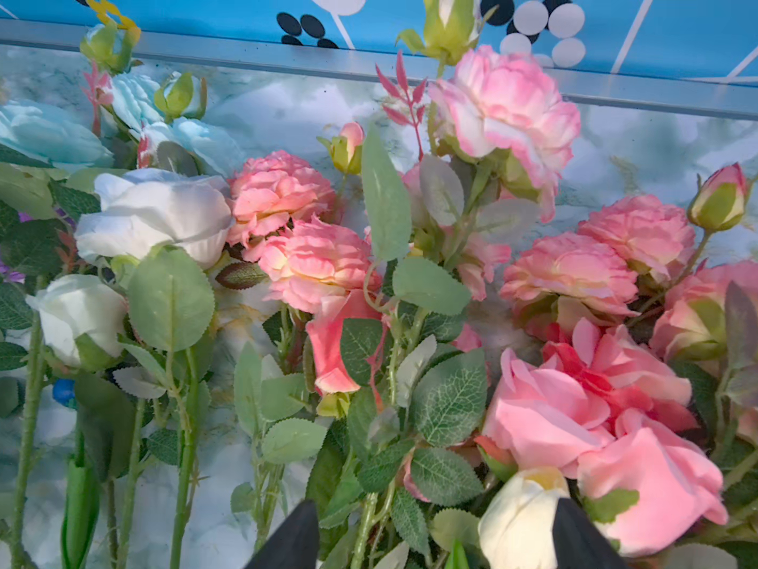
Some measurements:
The cream tulip bud at pixel (514, 530) lies ahead of the gripper tips, along the gripper axis, by 30 millimeters.
Seen from the wrist camera, the stem at pixel (32, 394) is offset from the fingertips by 264 millimeters left.
The cream tulip bud at pixel (514, 530) lies to the gripper's right.
The gripper-frame vertical offset from the gripper line to the cream tulip bud at pixel (514, 530) comes out to 48 millimeters down.
Along the gripper's pointing direction, the stem at pixel (32, 394) lies ahead of the fingertips by 127 millimeters.
